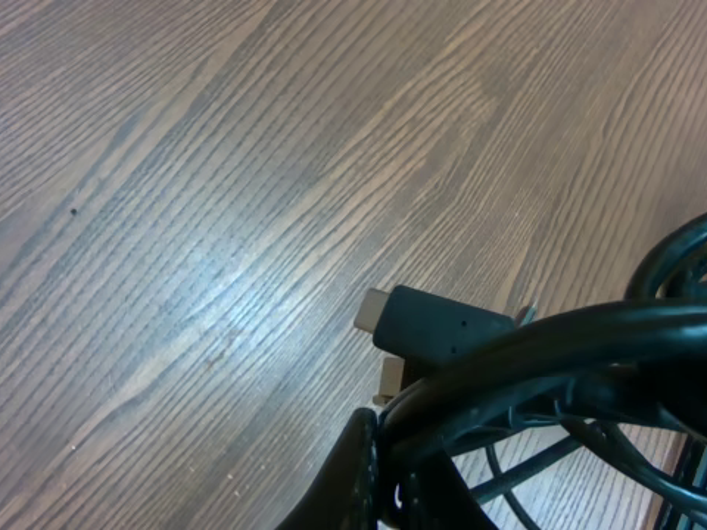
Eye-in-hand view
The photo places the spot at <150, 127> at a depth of 34 cm.
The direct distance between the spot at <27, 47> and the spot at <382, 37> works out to 26 cm.
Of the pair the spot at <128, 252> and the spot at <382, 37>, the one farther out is the spot at <382, 37>.
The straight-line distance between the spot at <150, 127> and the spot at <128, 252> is 9 cm.
